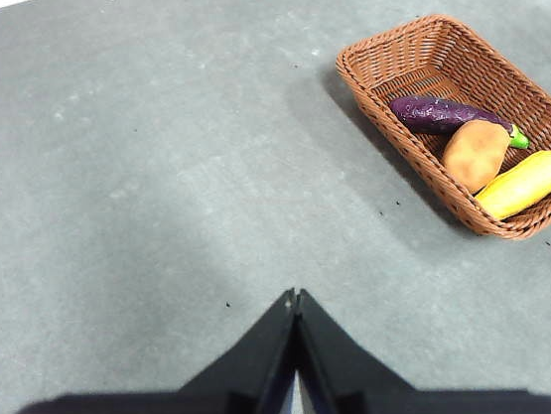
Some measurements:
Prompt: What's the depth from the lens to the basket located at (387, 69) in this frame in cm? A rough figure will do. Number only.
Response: 59

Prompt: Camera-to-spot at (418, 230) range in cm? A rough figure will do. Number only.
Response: 48

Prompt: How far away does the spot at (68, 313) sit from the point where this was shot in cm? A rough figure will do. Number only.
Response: 41

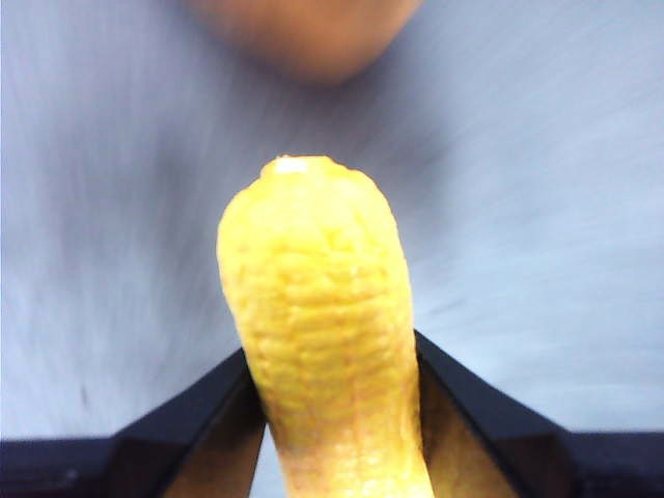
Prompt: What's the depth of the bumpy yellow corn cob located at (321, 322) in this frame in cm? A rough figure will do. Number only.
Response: 10

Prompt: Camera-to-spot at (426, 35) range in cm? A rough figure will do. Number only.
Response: 19

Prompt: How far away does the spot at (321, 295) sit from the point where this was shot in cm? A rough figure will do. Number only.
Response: 10

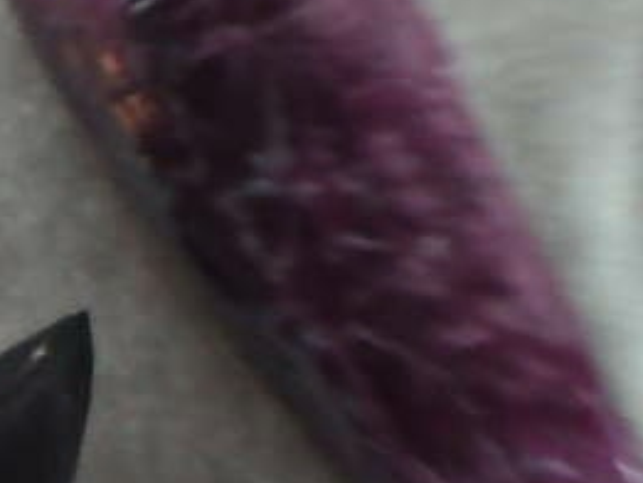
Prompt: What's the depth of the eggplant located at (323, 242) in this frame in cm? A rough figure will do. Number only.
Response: 13

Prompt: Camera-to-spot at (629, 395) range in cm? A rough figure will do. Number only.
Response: 18

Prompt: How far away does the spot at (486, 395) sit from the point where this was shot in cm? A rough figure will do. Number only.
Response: 13

